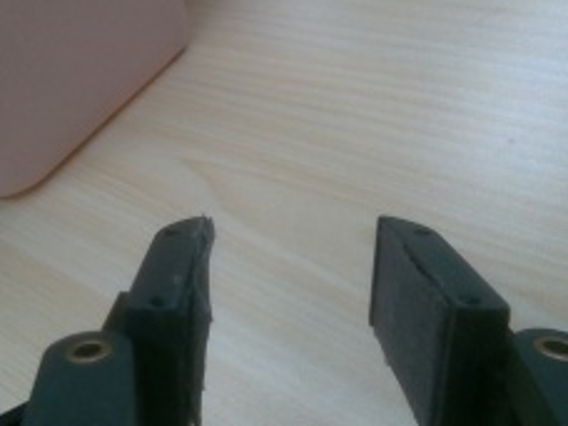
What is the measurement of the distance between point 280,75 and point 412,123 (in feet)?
0.239

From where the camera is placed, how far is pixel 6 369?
17.1 cm

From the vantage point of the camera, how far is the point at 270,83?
26.6 centimetres

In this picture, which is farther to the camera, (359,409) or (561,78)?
(561,78)

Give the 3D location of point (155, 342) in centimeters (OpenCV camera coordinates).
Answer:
(-1.7, 1.7, 7.1)

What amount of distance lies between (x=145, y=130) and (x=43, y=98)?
0.049 metres

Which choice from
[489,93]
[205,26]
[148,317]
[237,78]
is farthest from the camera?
[205,26]

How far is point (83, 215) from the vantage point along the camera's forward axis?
21.7 centimetres

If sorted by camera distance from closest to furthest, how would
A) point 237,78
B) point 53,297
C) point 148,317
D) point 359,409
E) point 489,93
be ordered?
1. point 148,317
2. point 359,409
3. point 53,297
4. point 489,93
5. point 237,78

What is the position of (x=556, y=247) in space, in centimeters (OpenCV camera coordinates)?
(8.8, 1.1, 18.2)

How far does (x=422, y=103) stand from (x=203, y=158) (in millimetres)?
98

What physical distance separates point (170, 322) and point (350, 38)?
242 mm

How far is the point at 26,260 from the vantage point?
203 millimetres

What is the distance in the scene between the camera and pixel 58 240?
209 mm

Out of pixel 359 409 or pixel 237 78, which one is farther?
pixel 237 78

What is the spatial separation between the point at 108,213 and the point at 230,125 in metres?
0.068

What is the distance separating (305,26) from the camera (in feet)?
0.982

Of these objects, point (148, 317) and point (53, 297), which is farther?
point (53, 297)

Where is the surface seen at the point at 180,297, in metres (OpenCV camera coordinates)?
(-0.014, 0.012, 0.074)

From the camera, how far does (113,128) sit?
256mm

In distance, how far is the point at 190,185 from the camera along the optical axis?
0.222 metres

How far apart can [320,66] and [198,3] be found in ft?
0.363

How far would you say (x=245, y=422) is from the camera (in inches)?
5.98
